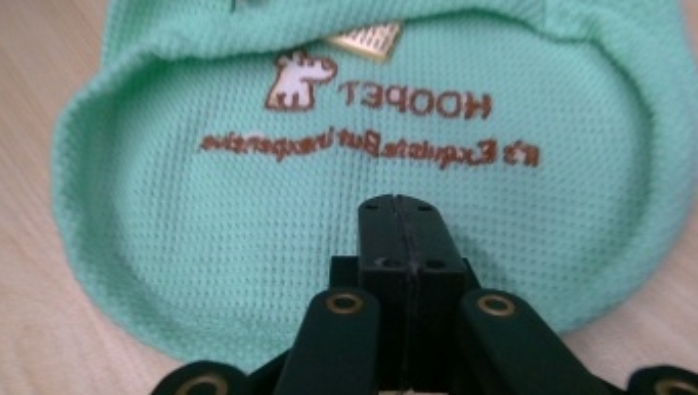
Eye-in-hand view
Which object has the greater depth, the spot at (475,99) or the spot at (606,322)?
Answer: spot at (475,99)
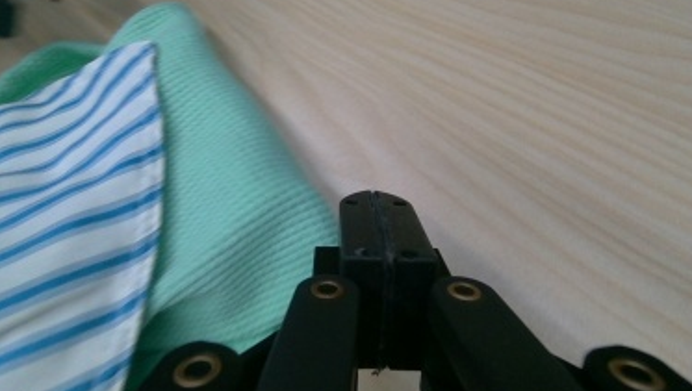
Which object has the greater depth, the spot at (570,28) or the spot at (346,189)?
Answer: spot at (570,28)
